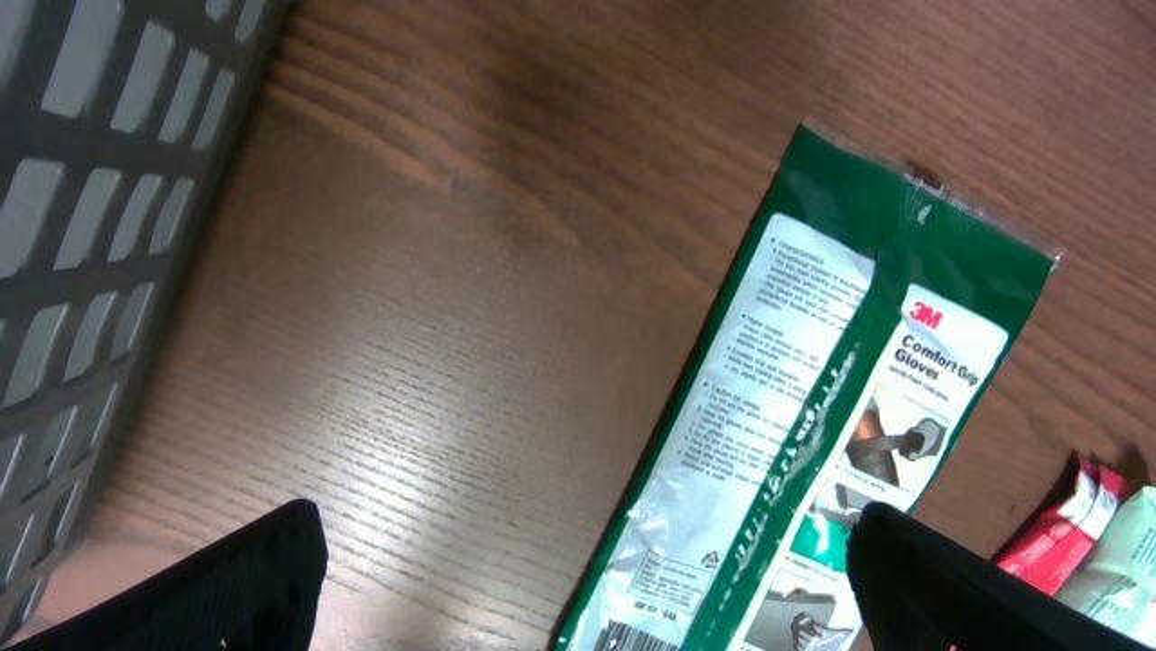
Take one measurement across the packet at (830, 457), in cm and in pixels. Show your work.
True size ≈ 12.6 cm
Edges: (676, 384), (916, 499)
Size in pixels = √((916 - 676)² + (499 - 384)²) = 266 px
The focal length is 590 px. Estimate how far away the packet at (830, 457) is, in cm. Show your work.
Distance from the camera = focal length × true size / size in pixels = 590 × 12.6 / 266 = 27.9 cm
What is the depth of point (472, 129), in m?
0.241
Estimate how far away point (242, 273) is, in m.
0.239
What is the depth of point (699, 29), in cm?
24.5
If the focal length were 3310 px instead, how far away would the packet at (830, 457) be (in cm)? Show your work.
Distance from the camera = focal length × true size / size in pixels = 3310 × 12.6 / 266 = 156.8 cm
